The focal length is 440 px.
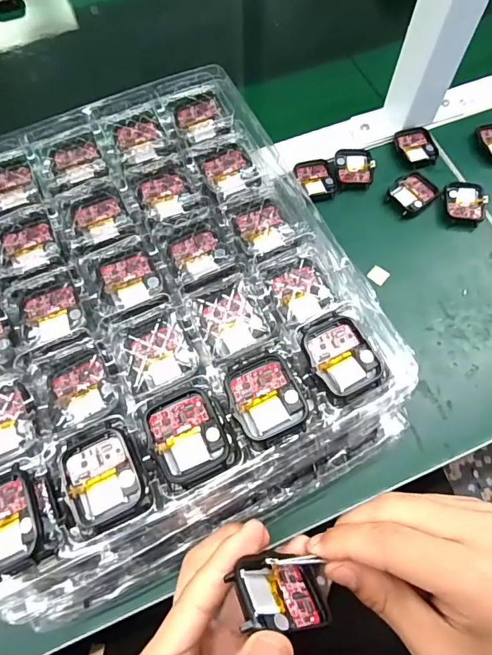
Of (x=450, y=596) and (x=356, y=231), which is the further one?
(x=356, y=231)

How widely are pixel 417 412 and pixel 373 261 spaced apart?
14.1 centimetres

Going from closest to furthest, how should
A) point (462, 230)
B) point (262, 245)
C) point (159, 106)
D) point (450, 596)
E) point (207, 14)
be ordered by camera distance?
point (450, 596)
point (262, 245)
point (159, 106)
point (462, 230)
point (207, 14)

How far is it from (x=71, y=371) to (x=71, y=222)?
10.6 centimetres

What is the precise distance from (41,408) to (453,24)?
16.66 inches

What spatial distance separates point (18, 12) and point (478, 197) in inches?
23.87

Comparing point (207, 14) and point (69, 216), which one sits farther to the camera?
point (207, 14)

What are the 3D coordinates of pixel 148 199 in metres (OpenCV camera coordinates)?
(-0.069, -0.091, 0.311)

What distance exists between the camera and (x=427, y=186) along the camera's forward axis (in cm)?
42.2

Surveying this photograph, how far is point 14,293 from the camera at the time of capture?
0.926 ft

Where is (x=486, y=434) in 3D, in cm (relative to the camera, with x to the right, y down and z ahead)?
(19.3, 8.5, 35.0)

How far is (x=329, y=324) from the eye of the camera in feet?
0.860

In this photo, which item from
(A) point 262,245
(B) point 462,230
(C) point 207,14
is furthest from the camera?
(C) point 207,14

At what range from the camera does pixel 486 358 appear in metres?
0.367

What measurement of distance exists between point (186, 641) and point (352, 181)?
388 mm

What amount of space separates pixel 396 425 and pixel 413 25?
347 mm

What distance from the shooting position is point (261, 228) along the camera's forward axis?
30.5 cm

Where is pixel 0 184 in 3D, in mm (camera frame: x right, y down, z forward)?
(-175, -102, 316)

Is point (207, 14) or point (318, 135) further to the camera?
point (207, 14)

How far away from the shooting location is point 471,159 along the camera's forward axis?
0.449 m

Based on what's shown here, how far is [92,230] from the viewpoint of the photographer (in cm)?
30.5

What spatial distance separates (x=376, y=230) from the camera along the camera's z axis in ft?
1.367

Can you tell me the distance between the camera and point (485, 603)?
178 millimetres
